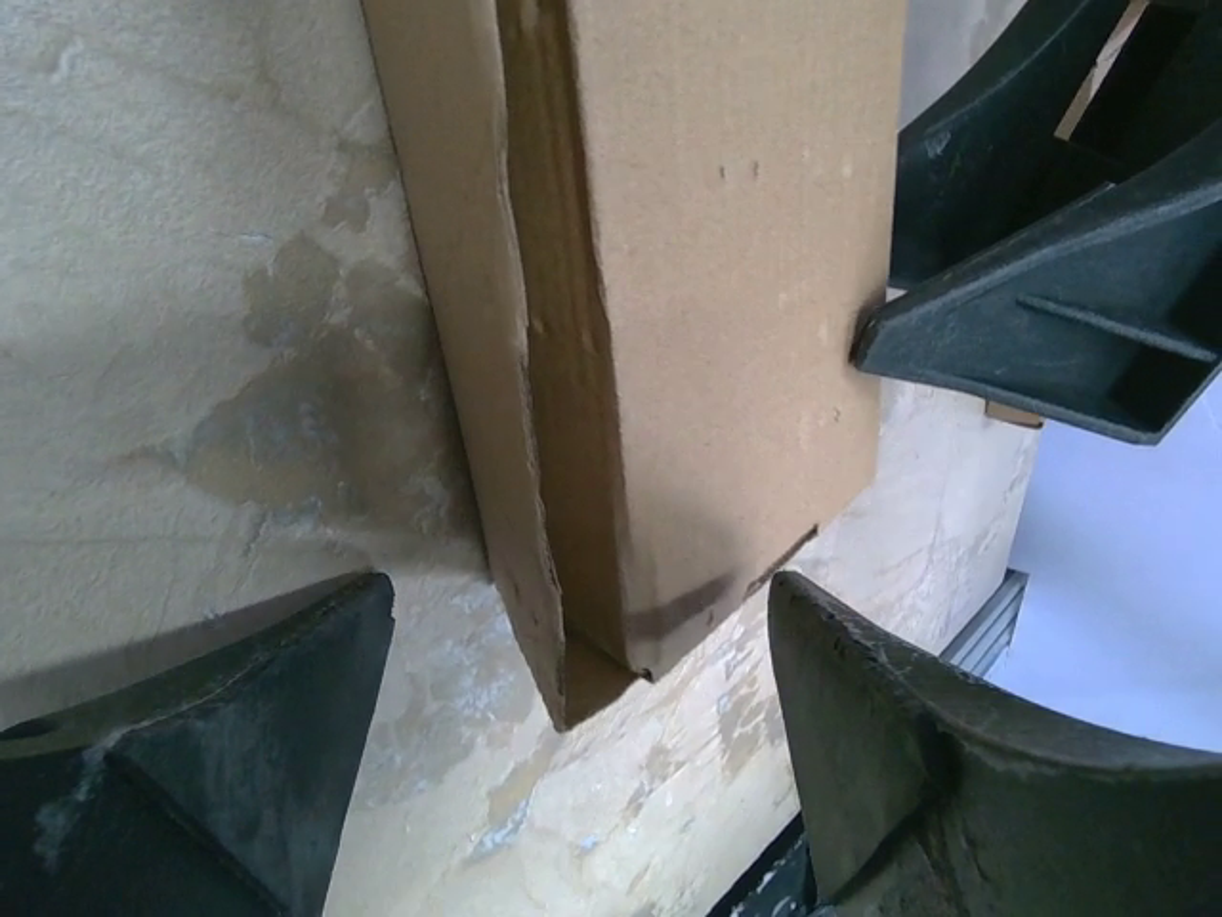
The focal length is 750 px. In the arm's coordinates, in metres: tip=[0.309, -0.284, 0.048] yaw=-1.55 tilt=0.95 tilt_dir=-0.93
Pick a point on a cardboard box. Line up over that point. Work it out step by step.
Cardboard box: at (652, 182)
Going straight down, the gripper lands at: (579, 589)
Gap right in the image ≈ -0.007 m (measured parallel to the ground, though from here the point appears right of the landing spot)
Gap up in the image ≈ 0.075 m
Image right, in the arm's axes = (cos(yaw), sin(yaw)) = (cos(-1.55), sin(-1.55)) = (0.021, -1.000)
Image up, in the arm's axes = (-sin(yaw), cos(yaw)) = (1.000, 0.021)
Move = gap right × image right + gap up × image up = -0.007 × (0.021, -1.000) + 0.075 × (1.000, 0.021) = (0.075, 0.009) m
Goal = tip + move = (0.309, -0.284) + (0.075, 0.009) = (0.384, -0.275) m
Length of the move = √(0.075² + 0.009²) = 0.076 m
Lined up already (within 0.02 m)? 0.076 ≥ 0.02, so no
